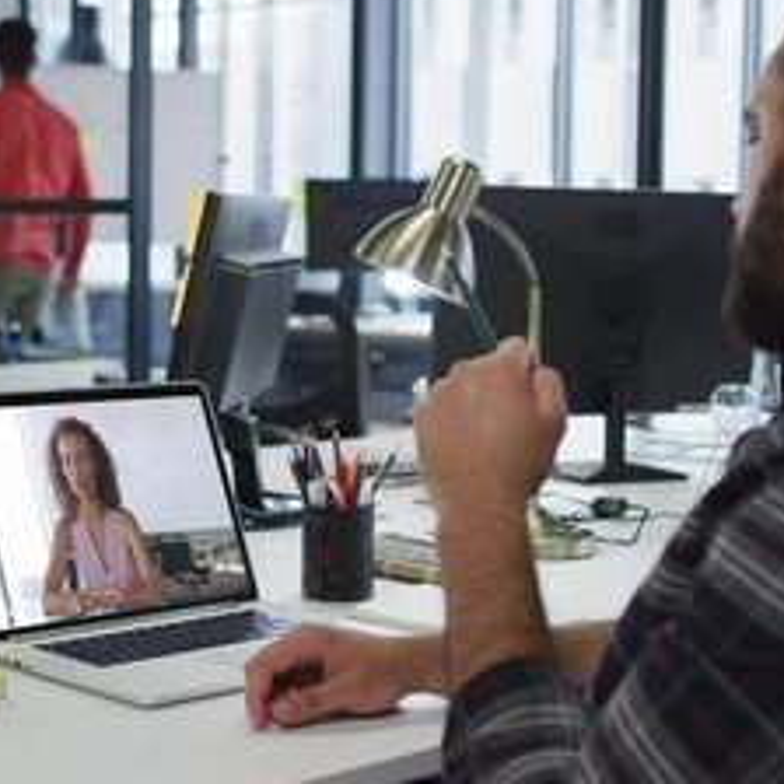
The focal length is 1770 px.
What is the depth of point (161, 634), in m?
1.687
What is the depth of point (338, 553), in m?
1.902
